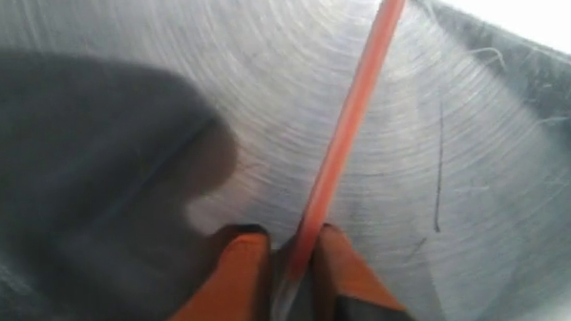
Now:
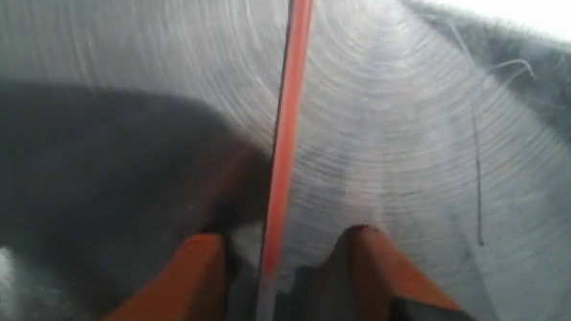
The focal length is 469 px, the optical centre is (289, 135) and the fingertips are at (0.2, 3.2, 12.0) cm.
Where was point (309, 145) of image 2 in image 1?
[273, 119]
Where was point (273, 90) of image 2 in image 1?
[239, 57]
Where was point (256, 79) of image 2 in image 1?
[221, 44]
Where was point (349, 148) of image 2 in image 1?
[314, 125]
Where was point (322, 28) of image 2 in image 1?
out of view
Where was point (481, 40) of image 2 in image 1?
[456, 24]
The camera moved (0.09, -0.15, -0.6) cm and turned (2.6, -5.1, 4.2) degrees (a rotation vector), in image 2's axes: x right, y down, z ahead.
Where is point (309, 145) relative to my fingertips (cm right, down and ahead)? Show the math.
Same point in image 1: (273, 119)
Lens distortion: small
Without the rotation = (273, 119) rotated by (-2.6, 5.1, -4.2) degrees = (314, 140)
Parallax in x = 314 - 309 = 5 px, too small to triangulate
Depth ≈ 11.9 cm
Right of the camera = (x - centre x) · depth / focal length = (309 - 289) · 11.9 / 469 = 0.5 cm
Down from the camera = (y - centre y) · depth / focal length = (145 - 135) · 11.9 / 469 = 0.3 cm
Offset = (right, down, depth) - fingertips = (0.5, 0.3, 11.9) - (0.2, 3.2, 12.0) = (0.3, -2.9, -0.1) cm
Between the fingers? no
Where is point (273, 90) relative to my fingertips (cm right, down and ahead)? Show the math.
Same point in image 1: (239, 57)
Lens distortion: small, but the parallax is too slight for a reliable depth
Depth ≈ 11.6 cm
Right of the camera = (x - centre x) · depth / focal length = (273 - 289) · 11.6 / 469 = -0.4 cm
Down from the camera = (y - centre y) · depth / focal length = (90 - 135) · 11.6 / 469 = -1.1 cm
Offset = (right, down, depth) - fingertips = (-0.4, -1.1, 11.6) - (0.2, 3.2, 12.0) = (-0.6, -4.3, -0.4) cm
Between the fingers? no
